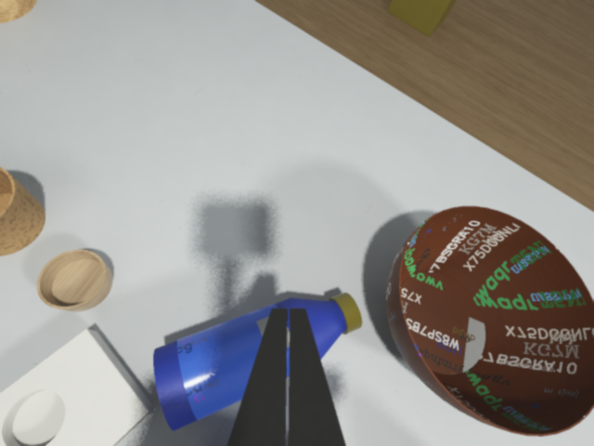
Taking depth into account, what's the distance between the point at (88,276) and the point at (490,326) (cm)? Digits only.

34.8

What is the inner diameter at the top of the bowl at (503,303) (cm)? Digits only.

15.0

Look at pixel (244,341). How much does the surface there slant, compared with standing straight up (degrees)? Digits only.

75

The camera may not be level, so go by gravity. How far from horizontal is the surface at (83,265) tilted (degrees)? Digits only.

0

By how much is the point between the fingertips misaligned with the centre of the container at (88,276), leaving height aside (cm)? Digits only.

15.2

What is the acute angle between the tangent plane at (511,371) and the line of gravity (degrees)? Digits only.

30

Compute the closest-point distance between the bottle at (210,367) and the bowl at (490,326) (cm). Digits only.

1.9

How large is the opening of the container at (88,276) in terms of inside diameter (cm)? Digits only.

4.2

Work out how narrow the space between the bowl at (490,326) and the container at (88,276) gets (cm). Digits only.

21.2

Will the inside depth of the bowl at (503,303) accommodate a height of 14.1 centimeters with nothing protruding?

no

